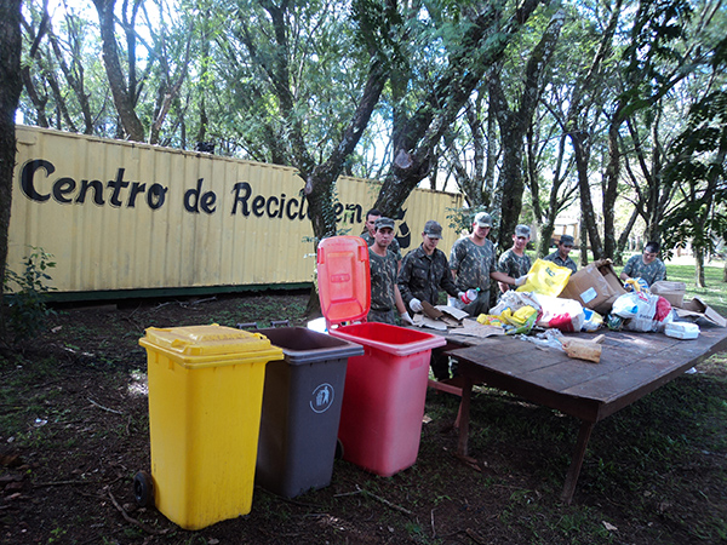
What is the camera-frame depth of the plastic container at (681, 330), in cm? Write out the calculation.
Edge pixels: (663, 330), (700, 330)
Actual size parallel to the image plane ≈ 36.5 cm
Size in pixels = 700 − 663 = 37 px
Focal length ≈ 500 px
Distance from the camera = focal length × actual size ÷ size in pixels = 500 × 36.5 ÷ 37 = 493.2 cm
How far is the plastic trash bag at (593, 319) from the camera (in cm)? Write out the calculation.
Edge pixels: (586, 307), (586, 332)
Actual size parallel to the image plane ≈ 24.5 cm
Size in pixels = 332 − 307 = 25 px
Distance from the camera = focal length × actual size ÷ size in pixels = 500 × 24.5 ÷ 25 = 490.0 cm
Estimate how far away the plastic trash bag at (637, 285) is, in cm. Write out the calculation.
Edge pixels: (623, 284), (648, 286)
Actual size parallel to the image plane ≈ 32.2 cm
Size in pixels = √((648 − 623)² + (286 − 284)²) = 25 px
Distance from the camera = focal length × actual size ÷ size in pixels = 500 × 32.2 ÷ 25 = 644.0 cm
